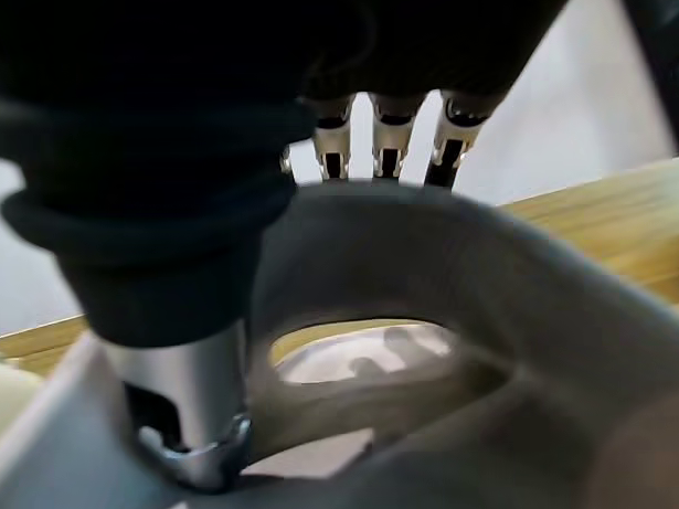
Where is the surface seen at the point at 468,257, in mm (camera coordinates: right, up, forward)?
(39, -1, 106)

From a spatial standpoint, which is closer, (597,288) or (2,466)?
(2,466)

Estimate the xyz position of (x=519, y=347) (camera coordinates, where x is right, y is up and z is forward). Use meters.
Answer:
(0.062, -0.032, 0.122)

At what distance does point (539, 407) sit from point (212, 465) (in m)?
0.11

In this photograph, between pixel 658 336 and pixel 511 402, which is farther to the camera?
pixel 511 402

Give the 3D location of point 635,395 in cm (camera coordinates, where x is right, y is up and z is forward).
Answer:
(7.4, -3.6, 8.9)

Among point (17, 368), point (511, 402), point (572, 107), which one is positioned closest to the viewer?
point (511, 402)

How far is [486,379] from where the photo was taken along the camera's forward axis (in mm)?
143

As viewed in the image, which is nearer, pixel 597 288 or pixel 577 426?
pixel 597 288

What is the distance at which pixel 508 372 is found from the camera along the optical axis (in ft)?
0.44

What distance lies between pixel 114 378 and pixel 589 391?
122mm

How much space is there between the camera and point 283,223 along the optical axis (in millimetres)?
100

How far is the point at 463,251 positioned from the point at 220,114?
8.1 cm

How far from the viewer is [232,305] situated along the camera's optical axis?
59 millimetres

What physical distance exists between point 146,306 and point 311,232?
0.06 meters

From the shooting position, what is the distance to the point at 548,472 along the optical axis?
11.2 cm

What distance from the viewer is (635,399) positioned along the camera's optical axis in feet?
0.29

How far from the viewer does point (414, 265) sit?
0.12 metres

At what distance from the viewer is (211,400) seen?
0.210ft

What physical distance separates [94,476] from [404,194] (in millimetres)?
87

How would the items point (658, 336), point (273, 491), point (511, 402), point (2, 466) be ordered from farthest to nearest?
point (511, 402), point (273, 491), point (658, 336), point (2, 466)

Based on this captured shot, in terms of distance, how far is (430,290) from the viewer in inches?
5.04
